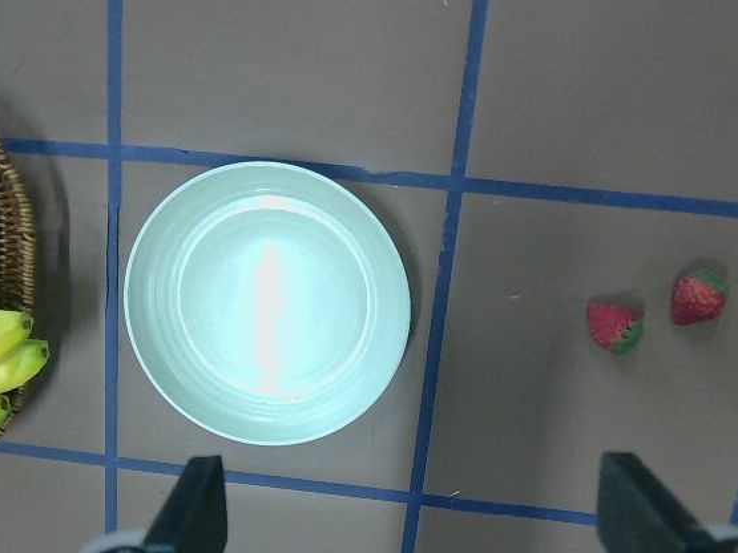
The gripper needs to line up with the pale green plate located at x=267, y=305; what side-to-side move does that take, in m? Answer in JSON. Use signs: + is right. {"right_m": -0.088}
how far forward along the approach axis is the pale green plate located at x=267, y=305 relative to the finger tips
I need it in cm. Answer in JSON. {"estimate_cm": 28.5}
